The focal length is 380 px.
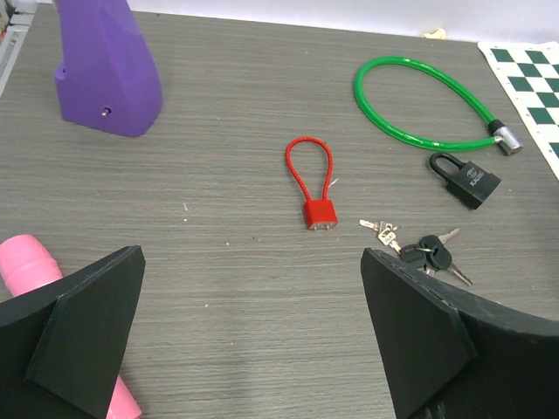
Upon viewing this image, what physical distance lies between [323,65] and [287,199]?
0.268 m

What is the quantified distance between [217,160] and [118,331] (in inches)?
14.57

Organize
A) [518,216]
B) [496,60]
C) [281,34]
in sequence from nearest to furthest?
[518,216] → [281,34] → [496,60]

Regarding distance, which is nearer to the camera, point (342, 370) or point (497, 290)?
point (342, 370)

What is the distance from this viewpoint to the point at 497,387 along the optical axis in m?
0.069

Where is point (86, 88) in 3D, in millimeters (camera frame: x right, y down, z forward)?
(-221, -138, 418)

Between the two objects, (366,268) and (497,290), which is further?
(497,290)

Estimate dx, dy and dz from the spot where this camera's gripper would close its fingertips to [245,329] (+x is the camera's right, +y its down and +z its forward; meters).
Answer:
(-0.022, 0.101, 0.227)

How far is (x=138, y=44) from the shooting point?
41.9cm

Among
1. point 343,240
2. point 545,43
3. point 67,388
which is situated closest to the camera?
point 67,388

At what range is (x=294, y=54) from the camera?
609 mm

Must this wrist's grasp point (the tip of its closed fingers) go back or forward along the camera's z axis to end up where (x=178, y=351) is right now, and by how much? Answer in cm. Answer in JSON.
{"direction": "forward", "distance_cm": 20.5}

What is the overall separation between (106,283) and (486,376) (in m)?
0.099

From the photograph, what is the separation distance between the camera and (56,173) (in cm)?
42.4

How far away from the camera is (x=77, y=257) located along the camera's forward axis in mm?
380

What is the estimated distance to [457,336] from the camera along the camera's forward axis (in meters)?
0.082

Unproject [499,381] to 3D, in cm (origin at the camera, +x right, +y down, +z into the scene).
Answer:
(3.9, 3.0, 6.8)

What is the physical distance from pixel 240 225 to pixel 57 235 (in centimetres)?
19.8

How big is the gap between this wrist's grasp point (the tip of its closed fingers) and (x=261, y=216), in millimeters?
296

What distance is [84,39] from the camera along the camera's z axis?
370 mm

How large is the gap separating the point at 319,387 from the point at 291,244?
150 mm

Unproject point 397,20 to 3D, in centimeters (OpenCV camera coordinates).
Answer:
(21.1, -33.9, 68.5)

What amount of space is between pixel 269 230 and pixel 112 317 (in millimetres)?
326

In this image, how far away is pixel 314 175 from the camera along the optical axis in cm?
48.8

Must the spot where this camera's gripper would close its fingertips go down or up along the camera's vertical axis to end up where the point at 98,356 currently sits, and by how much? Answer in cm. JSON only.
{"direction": "down", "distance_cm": 2.4}

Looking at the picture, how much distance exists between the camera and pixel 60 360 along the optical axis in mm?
84

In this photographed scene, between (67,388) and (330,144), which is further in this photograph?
(330,144)
